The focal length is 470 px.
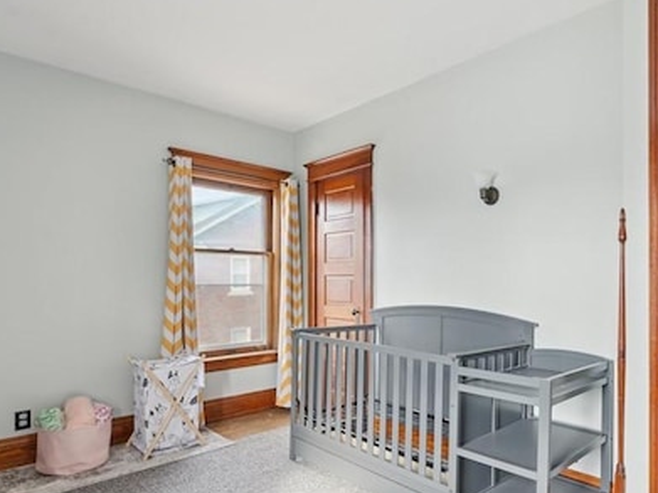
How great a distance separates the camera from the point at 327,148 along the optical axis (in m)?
4.41

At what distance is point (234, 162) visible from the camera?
14.5 ft

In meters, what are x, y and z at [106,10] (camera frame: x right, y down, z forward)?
(-1.15, -1.25, 2.90)

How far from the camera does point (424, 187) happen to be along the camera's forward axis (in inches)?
135

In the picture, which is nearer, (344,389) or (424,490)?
(424,490)

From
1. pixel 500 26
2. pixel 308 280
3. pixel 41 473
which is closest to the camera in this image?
pixel 500 26

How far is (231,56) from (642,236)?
2709 mm

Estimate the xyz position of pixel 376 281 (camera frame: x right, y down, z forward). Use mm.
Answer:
(403, 294, 3814)

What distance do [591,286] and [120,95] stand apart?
3.57 metres

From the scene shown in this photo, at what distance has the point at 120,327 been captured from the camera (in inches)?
151

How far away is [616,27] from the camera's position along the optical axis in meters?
2.31

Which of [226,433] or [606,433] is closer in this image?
[606,433]

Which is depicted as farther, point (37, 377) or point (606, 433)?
point (37, 377)

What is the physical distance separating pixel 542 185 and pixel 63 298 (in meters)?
3.30

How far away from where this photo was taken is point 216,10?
9.18 ft

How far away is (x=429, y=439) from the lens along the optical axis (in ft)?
8.83

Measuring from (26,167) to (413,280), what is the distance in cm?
270

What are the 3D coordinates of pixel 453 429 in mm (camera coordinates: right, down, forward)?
(567, 833, 2016)

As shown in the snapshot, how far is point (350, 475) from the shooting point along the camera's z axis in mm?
2623

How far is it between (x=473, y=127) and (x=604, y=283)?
4.49 ft

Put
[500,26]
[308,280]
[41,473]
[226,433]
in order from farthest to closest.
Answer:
[308,280] > [226,433] > [41,473] > [500,26]

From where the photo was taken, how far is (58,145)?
3.67 metres

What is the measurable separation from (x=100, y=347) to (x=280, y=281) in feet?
4.98
